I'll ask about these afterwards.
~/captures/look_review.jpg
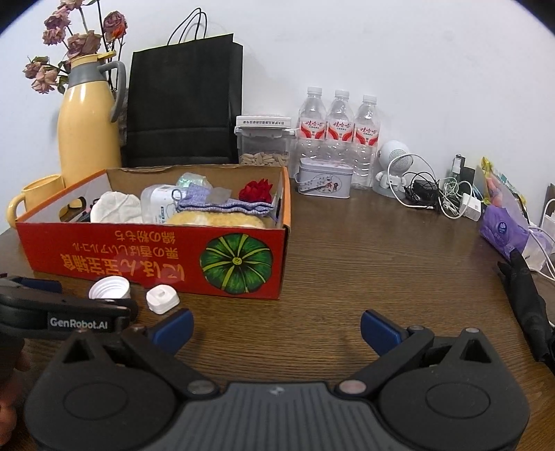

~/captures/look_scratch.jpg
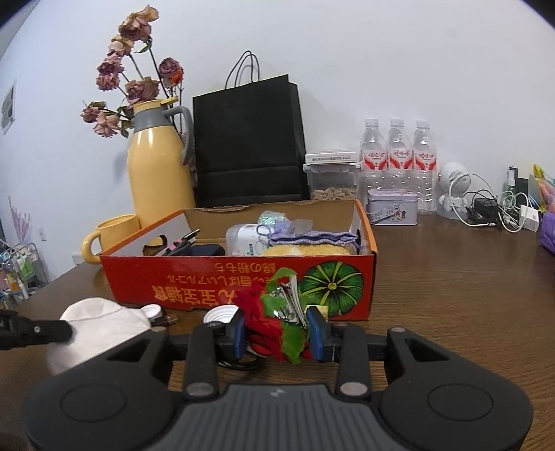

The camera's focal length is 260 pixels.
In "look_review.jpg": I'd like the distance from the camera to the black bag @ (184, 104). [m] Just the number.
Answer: 0.446
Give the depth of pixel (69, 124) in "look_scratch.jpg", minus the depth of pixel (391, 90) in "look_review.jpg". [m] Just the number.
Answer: 0.341
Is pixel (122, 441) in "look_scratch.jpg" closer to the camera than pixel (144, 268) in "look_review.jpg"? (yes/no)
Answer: Yes
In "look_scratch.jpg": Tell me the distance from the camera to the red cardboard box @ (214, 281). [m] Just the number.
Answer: 0.248
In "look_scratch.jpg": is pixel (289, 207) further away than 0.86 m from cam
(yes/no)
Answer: No
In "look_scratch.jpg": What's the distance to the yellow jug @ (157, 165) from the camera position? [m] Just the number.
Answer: 0.480
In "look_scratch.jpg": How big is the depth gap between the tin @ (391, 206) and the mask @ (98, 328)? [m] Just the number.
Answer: 0.326
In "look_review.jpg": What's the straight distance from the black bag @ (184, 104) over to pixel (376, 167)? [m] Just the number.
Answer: 0.457
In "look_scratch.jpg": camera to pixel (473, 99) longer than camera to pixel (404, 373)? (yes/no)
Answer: Yes
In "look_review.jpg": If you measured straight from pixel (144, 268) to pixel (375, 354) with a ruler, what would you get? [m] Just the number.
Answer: 0.207
